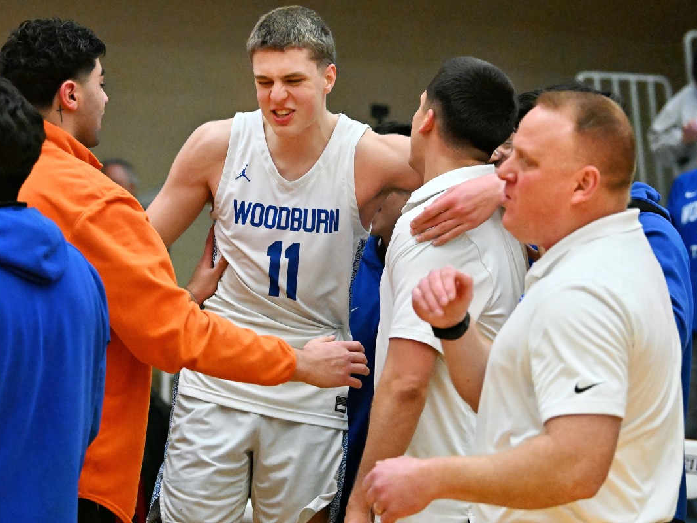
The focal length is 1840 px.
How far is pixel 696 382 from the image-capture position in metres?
10.9

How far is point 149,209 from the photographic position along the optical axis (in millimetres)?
6484

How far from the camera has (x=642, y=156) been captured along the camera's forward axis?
15.4 metres

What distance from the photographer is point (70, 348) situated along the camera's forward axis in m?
3.70

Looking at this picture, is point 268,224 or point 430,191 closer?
point 430,191

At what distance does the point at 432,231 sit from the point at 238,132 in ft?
6.16

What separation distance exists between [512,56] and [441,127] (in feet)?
36.2

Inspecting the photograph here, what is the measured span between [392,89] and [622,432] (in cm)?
1185

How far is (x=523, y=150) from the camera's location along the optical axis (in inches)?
138

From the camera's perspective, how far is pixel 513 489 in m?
3.09

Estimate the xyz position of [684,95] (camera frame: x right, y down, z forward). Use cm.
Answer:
(257, -127, 1406)

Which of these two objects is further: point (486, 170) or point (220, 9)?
point (220, 9)

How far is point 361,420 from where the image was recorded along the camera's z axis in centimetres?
670

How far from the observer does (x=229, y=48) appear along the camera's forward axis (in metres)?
14.3

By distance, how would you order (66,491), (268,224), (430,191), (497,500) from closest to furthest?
(497,500)
(66,491)
(430,191)
(268,224)

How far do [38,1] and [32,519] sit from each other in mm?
10278

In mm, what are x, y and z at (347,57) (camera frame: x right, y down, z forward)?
(-11, -1661, 14984)

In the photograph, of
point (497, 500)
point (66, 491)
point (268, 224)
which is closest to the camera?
point (497, 500)

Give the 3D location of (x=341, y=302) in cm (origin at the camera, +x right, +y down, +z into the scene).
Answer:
(-2, 14, 632)

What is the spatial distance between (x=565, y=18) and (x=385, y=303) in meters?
11.6

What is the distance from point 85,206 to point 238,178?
1.89m

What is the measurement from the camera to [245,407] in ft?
19.9

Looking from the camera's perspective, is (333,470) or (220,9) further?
(220,9)
